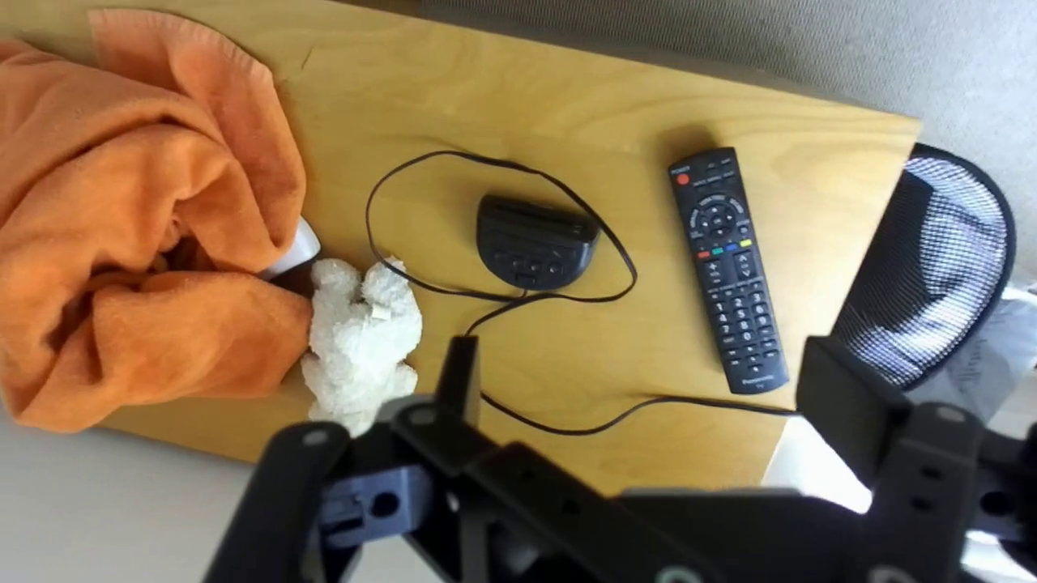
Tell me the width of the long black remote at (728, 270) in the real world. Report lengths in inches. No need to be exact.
2

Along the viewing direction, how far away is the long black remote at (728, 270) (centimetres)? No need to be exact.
46

